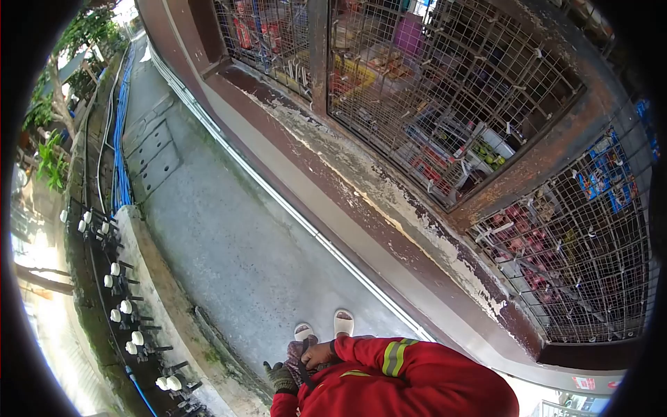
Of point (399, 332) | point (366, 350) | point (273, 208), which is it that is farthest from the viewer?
point (273, 208)

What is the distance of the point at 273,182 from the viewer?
4.650 ft

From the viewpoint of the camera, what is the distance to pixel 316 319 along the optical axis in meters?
1.295

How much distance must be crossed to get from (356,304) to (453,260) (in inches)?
40.47

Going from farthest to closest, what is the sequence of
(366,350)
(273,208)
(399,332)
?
(273,208), (399,332), (366,350)

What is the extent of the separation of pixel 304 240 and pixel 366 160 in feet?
3.258

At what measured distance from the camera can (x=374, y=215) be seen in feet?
1.560

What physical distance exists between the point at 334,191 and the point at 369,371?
18.50 inches

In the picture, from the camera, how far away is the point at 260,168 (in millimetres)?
1443

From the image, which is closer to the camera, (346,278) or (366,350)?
(366,350)

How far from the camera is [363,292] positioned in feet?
4.107

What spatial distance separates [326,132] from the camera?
1.575ft

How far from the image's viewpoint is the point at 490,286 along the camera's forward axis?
377 millimetres

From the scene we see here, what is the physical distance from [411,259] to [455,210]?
0.584ft

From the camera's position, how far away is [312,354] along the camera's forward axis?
0.522 metres

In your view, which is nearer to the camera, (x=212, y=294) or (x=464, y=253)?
(x=464, y=253)

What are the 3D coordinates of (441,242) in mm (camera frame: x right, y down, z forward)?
(210, 63, 406)

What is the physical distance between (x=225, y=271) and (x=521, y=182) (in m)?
1.663

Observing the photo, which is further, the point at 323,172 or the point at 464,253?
the point at 323,172

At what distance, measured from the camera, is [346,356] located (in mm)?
473

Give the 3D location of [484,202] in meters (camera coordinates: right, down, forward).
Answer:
(0.236, -0.017, 0.293)

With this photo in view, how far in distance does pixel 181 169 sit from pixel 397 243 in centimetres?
213.8

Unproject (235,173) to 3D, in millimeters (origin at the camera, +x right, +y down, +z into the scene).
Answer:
(-832, -313, 1538)
